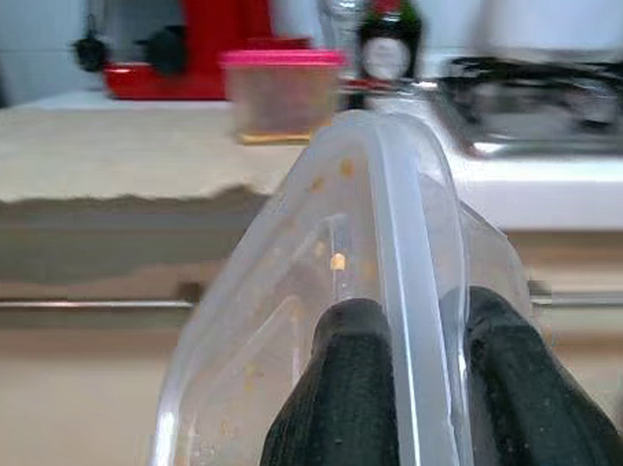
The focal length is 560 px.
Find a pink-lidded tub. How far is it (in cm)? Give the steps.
Location: (285, 88)
Opposite edges: (231, 96), (337, 96)
Size in pixels = 337 − 231 = 106 px
True size ≈ 8.7 cm
Depth = focal length × true size ÷ size in pixels = 560 × 8.7 ÷ 106 = 46.0 cm
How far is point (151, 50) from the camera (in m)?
0.70
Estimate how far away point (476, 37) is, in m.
0.84
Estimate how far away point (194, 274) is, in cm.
42.1
